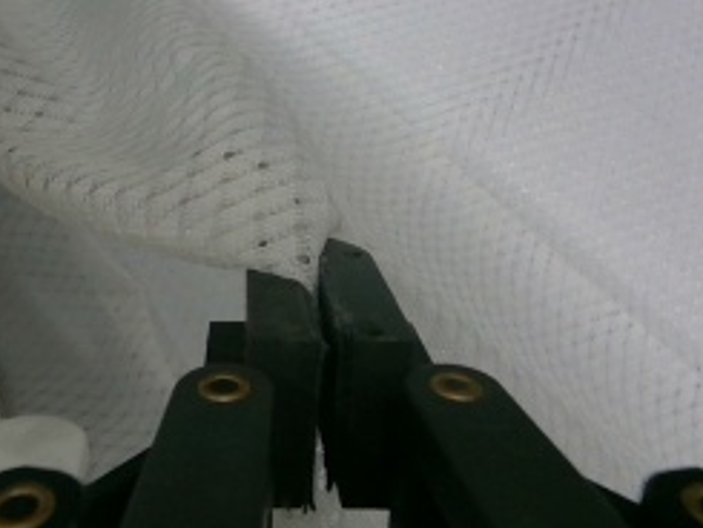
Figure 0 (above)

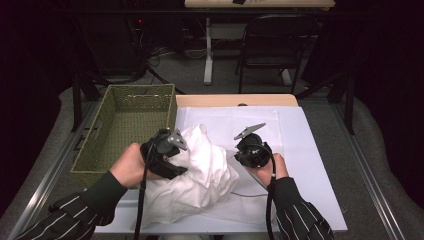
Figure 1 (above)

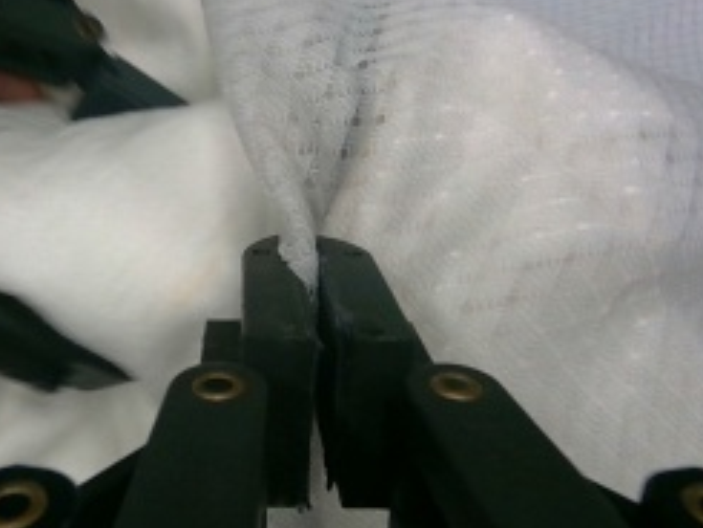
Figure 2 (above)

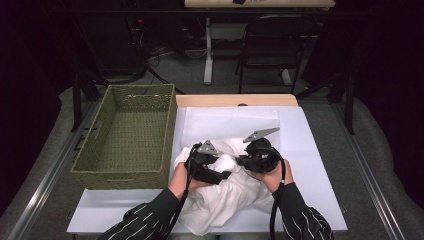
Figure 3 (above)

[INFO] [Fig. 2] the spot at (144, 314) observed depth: 10.9cm
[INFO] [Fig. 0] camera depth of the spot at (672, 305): 22.8cm
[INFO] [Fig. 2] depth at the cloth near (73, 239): 12.1cm
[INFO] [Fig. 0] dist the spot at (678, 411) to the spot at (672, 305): 3.5cm
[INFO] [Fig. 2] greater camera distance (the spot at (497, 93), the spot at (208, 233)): the spot at (497, 93)
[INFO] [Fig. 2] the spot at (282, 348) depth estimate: 7.6cm
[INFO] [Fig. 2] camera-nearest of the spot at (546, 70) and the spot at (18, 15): the spot at (18, 15)
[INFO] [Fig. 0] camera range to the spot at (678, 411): 21.9cm
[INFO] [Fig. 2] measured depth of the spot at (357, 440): 7.8cm
